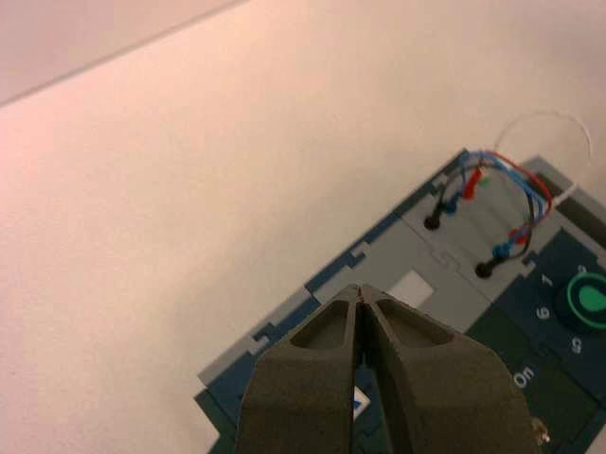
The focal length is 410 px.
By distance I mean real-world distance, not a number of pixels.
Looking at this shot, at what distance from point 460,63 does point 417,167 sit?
18.2 centimetres

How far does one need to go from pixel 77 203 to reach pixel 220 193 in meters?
0.150

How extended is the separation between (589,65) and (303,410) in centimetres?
65.9

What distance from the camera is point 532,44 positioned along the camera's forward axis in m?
0.550

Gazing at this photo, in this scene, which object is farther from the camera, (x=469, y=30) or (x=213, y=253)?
(x=469, y=30)

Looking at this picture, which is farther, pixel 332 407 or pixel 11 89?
pixel 11 89

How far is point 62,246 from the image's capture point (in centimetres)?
43.0

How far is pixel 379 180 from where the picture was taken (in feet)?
1.515

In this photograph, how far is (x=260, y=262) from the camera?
1.382ft

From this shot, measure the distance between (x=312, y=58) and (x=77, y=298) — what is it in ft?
1.294

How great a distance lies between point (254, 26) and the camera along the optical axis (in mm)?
567

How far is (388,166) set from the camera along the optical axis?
0.469 m

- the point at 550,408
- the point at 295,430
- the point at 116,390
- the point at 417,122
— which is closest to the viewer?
the point at 295,430

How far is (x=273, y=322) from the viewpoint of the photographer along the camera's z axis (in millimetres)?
314

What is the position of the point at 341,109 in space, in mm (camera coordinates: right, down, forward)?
(48, -145, 503)

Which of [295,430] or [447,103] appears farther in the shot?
[447,103]

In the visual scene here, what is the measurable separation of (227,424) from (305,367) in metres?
0.239

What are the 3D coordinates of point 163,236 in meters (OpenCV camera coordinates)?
(-0.143, 0.010, 0.433)

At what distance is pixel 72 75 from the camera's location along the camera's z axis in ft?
1.733

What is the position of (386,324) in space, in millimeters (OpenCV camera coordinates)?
(22, 25, 104)

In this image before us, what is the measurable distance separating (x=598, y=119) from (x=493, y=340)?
37.5 centimetres

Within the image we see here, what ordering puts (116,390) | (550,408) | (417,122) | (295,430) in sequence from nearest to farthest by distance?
(295,430), (550,408), (116,390), (417,122)

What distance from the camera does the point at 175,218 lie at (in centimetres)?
44.2
